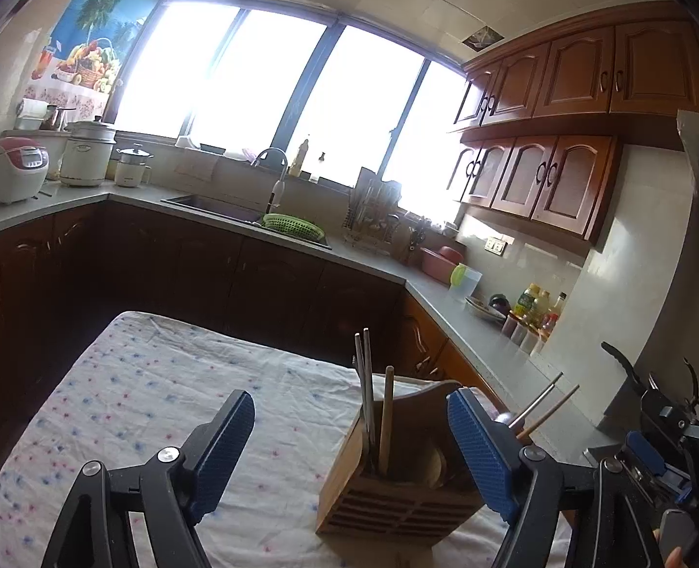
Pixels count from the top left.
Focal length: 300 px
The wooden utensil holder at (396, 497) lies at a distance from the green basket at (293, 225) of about 1.39 meters.
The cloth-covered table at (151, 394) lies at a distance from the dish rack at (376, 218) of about 1.71 meters.
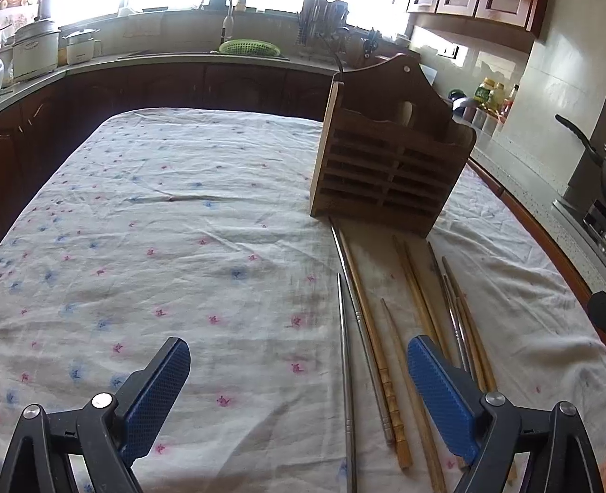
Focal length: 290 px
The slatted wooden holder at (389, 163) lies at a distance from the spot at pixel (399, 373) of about 0.20 meters.
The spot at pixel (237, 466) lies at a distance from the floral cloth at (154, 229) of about 0.22 meters.
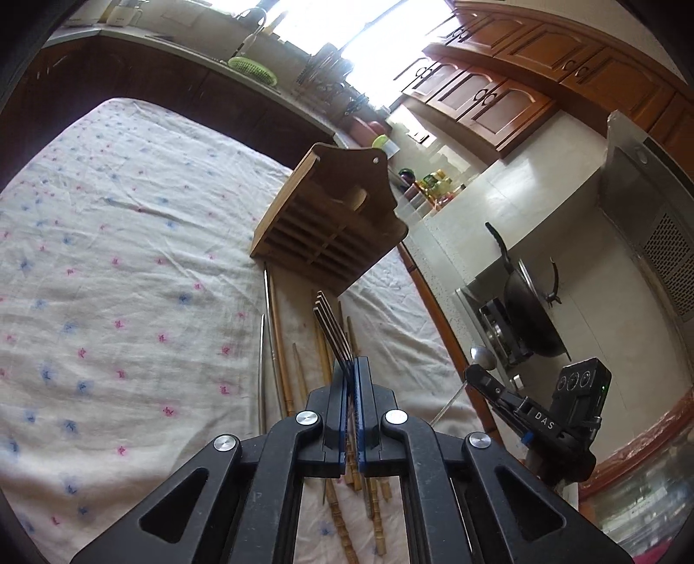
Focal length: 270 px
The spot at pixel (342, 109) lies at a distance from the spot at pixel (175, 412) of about 1.64 meters.
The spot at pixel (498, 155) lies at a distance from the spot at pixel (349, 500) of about 1.31 meters.
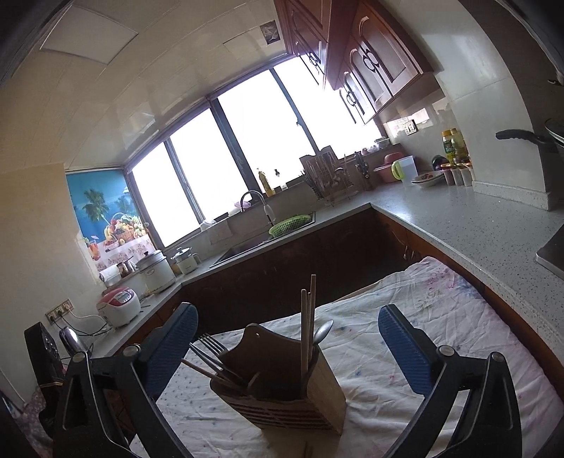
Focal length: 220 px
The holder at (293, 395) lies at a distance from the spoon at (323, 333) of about 0.08 meters.
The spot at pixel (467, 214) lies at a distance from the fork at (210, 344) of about 0.66 meters.
